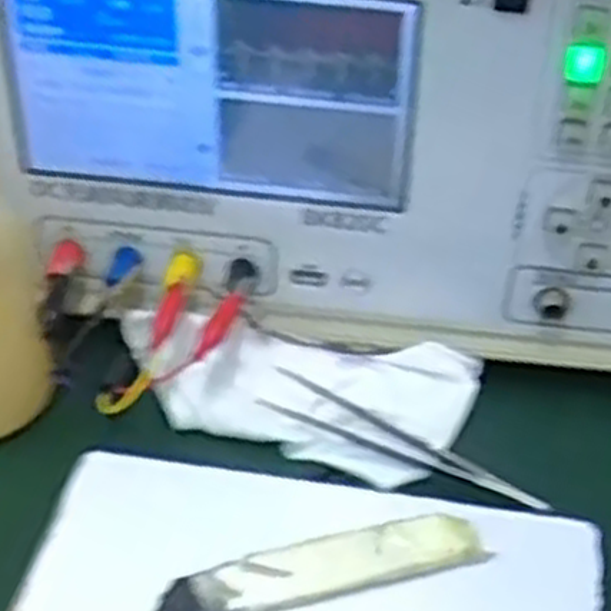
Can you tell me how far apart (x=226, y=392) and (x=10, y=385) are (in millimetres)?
84

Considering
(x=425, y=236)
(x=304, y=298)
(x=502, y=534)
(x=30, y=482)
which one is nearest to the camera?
(x=502, y=534)

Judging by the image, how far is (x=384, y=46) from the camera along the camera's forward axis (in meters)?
0.396

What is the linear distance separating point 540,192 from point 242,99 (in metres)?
0.123

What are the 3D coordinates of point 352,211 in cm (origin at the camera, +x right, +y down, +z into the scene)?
(2.0, -3.9, 43.9)

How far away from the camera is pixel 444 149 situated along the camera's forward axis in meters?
0.491

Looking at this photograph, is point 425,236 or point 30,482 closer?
point 30,482

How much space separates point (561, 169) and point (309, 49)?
10.8 cm

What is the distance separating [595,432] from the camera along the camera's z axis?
46.2 cm

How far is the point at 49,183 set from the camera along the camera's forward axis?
45.4cm

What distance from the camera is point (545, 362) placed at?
0.457 meters

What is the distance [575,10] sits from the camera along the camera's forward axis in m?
0.375

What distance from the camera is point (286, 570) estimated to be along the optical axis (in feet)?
1.206

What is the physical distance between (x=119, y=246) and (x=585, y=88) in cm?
20.8

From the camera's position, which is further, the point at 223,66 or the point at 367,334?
the point at 367,334

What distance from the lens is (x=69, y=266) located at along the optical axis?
47.3 cm

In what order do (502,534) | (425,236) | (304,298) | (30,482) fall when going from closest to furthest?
(502,534) < (30,482) < (304,298) < (425,236)

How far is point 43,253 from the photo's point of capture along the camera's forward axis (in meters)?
0.475

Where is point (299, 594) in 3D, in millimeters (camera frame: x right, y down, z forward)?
(-2, 96, 359)

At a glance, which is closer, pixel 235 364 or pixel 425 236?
pixel 235 364

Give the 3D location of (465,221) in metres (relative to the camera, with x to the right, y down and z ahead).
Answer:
(0.079, -0.042, 0.520)

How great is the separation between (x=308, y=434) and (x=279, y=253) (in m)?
0.079

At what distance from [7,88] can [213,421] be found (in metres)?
0.155
